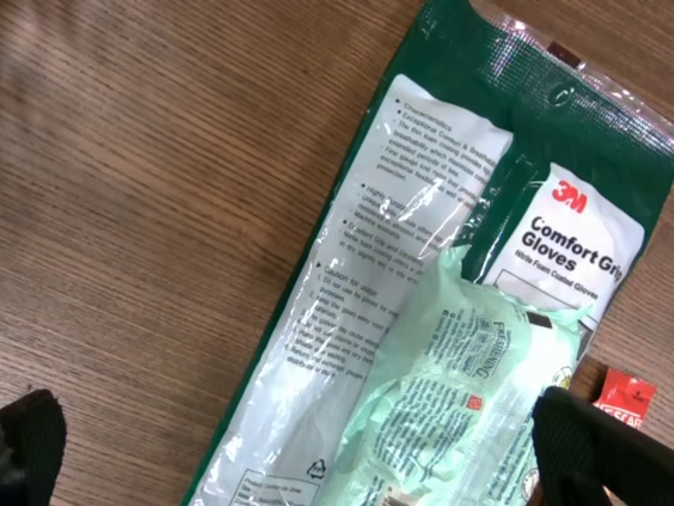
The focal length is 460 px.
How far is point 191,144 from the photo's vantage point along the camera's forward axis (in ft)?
0.552

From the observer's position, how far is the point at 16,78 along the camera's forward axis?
153 millimetres

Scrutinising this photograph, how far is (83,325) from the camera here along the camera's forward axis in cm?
16.6

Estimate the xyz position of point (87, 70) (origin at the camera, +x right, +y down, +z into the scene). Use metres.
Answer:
(-0.090, -0.066, 0.158)

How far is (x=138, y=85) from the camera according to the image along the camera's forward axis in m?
0.162

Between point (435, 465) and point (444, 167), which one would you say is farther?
point (444, 167)

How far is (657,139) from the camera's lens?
208 millimetres

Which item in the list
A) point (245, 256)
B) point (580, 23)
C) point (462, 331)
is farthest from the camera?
point (580, 23)

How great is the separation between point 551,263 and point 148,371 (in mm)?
166

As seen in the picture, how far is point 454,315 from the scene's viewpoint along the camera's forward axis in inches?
6.13

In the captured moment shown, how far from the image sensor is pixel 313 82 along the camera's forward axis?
176 mm

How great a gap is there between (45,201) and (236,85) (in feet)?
0.272

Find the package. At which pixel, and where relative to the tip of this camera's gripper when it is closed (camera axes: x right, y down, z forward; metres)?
(441, 323), offset (0.043, -0.010, 0.061)

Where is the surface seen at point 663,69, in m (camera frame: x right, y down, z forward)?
(0.141, -0.079, 0.207)

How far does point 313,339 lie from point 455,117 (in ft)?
0.340

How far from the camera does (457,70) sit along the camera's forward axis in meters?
0.183

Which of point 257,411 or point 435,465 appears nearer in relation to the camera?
point 435,465

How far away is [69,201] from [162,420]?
9.2cm
